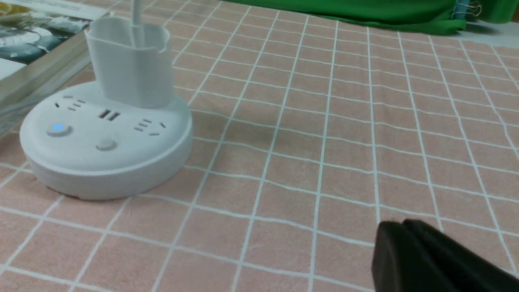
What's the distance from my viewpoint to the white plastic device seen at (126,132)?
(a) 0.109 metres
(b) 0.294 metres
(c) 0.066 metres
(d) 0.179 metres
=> (b) 0.294 metres
